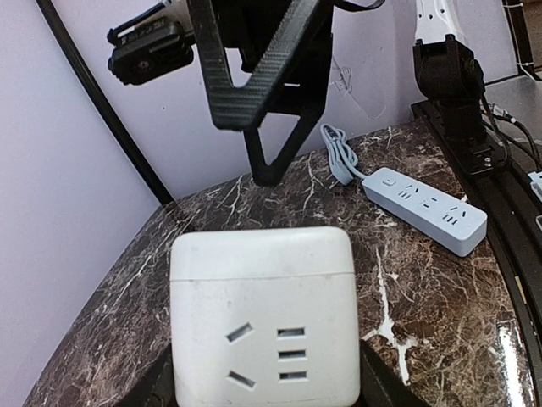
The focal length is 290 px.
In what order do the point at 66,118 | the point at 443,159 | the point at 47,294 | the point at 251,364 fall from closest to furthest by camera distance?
1. the point at 251,364
2. the point at 443,159
3. the point at 47,294
4. the point at 66,118

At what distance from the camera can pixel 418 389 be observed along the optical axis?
0.058 meters

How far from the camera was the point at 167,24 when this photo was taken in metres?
0.147

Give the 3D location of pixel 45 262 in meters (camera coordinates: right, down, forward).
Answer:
(-0.470, 0.124, 0.494)

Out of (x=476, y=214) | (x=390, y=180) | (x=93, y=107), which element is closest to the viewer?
(x=476, y=214)

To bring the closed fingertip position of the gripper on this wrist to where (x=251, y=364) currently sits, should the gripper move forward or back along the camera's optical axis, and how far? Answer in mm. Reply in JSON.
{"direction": "back", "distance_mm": 22}

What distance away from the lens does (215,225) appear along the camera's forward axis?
0.529 meters

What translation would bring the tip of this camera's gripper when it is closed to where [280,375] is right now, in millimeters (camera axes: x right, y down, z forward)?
(2, -7, -21)

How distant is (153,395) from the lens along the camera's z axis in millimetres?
67

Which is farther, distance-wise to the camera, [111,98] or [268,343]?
[111,98]

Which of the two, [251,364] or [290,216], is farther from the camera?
[290,216]

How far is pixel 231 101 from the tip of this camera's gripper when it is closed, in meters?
0.090

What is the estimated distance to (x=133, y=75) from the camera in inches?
6.73

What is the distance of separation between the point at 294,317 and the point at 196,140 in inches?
28.32

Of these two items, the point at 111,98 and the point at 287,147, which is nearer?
the point at 287,147

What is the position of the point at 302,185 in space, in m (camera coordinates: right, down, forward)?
(0.066, -0.033, 0.494)

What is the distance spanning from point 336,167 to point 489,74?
462 mm

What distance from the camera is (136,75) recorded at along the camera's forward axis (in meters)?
0.171

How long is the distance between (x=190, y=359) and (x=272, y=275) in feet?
0.109

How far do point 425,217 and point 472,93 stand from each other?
179 mm

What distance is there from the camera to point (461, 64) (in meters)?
0.260

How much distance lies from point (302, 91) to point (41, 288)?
2.039ft

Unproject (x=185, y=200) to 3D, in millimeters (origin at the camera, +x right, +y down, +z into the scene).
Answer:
(-200, -10, 727)

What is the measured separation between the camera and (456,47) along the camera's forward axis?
0.836 ft

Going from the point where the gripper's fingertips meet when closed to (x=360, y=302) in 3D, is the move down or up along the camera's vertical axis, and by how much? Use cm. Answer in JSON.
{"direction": "down", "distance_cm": 3.8}

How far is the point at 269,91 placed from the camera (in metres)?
0.094

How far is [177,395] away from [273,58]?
0.373ft
